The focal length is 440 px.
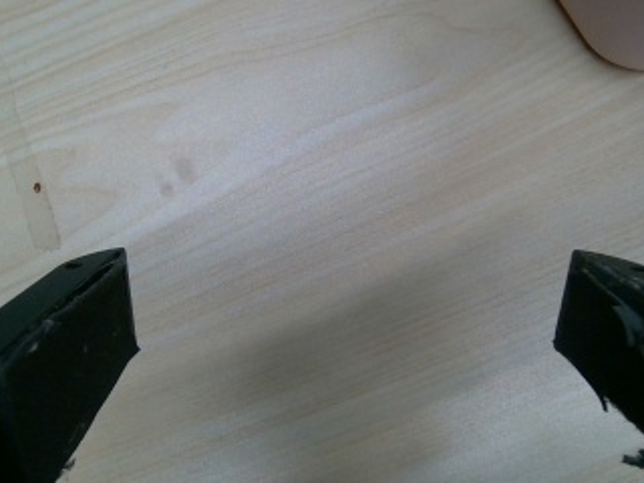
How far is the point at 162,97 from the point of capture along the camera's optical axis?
15.0 cm

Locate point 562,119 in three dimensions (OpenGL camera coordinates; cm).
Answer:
(7.7, 3.9, -14.2)

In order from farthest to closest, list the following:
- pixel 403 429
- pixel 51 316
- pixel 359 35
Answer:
pixel 359 35, pixel 403 429, pixel 51 316

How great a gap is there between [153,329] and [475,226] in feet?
0.350

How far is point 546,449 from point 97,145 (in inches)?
6.73

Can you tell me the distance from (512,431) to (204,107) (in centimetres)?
14.0

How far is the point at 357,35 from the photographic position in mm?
150

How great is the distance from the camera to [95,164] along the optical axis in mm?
147

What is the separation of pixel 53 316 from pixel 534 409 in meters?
0.126

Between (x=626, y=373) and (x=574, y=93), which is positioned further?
(x=574, y=93)

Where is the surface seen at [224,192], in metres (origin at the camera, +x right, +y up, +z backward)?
(-0.032, 0.016, -0.143)

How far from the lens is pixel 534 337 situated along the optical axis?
132 millimetres

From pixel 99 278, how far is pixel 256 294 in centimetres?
6.2

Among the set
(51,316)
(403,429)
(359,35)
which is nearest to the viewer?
(51,316)

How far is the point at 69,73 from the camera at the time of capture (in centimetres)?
15.3

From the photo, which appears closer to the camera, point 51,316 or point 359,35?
point 51,316

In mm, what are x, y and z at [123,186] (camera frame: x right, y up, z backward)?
(-67, 19, -145)

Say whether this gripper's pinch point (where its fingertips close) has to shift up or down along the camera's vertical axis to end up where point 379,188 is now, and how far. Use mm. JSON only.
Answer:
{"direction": "up", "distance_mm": 25}

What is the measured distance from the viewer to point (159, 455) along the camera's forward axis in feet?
0.431

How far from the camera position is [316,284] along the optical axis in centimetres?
13.7

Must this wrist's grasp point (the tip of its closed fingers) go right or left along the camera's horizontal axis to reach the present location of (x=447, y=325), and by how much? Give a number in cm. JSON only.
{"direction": "right", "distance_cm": 3.3}

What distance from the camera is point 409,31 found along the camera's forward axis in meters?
0.150

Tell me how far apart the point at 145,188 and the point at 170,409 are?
0.237ft

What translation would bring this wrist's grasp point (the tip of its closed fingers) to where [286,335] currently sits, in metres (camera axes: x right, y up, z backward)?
(-0.016, -0.021, -0.021)

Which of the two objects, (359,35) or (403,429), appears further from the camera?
(359,35)

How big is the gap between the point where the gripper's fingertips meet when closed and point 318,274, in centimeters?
2.5

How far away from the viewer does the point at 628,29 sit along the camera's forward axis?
0.479ft
